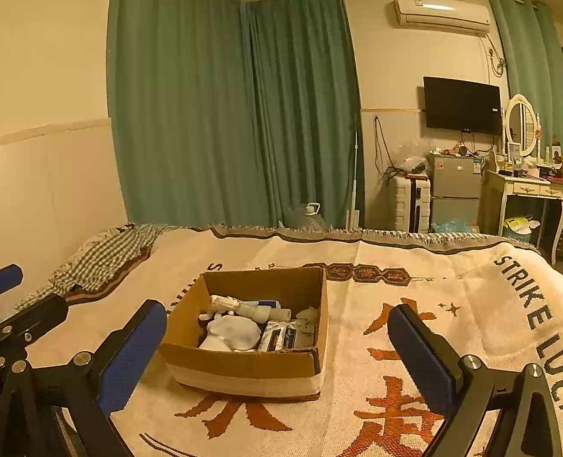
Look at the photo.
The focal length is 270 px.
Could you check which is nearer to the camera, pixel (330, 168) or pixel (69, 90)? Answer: pixel (69, 90)
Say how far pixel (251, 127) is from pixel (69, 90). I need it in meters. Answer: around 1.68 m
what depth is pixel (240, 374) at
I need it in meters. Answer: around 0.28 m
